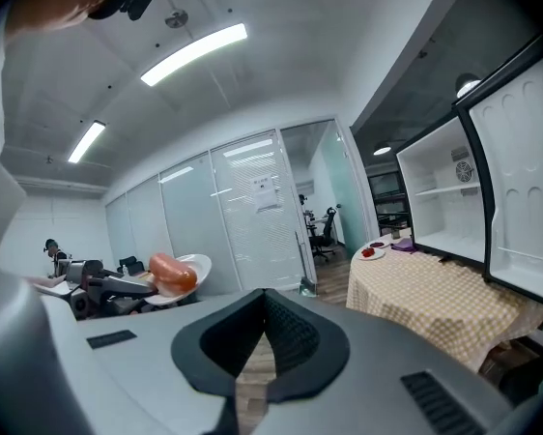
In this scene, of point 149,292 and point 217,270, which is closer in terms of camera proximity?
point 149,292

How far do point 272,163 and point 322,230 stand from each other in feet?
6.02

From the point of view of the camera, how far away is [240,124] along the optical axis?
6.130ft

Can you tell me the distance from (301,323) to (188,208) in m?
2.27

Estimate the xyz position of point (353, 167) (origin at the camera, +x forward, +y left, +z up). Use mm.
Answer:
(1726, -1057, 651)

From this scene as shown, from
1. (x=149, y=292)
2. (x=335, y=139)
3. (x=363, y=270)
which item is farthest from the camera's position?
(x=335, y=139)

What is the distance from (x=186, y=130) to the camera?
1.96 meters

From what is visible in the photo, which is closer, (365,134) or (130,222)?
(130,222)

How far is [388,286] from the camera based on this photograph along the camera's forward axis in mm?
364

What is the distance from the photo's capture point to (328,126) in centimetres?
192.6

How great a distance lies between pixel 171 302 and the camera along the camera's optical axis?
0.16 m

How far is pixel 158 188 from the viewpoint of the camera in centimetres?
202.4

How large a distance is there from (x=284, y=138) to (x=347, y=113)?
0.98 metres

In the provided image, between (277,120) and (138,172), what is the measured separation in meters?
2.57

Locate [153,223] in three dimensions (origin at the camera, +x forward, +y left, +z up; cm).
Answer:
(204.1, 197.6, -8.8)

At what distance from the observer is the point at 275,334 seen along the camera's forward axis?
0.270ft

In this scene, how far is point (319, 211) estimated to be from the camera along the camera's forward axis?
131.70 inches

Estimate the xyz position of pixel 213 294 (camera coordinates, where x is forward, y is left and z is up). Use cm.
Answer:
(193.4, 87.2, -114.7)

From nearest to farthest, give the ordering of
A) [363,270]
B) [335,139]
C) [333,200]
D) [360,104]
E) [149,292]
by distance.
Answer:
[149,292] < [363,270] < [360,104] < [335,139] < [333,200]

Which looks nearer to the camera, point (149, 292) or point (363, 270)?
point (149, 292)

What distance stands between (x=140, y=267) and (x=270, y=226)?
7.515 feet

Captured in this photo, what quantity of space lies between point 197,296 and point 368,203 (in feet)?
9.22

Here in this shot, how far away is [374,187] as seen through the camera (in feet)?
11.59
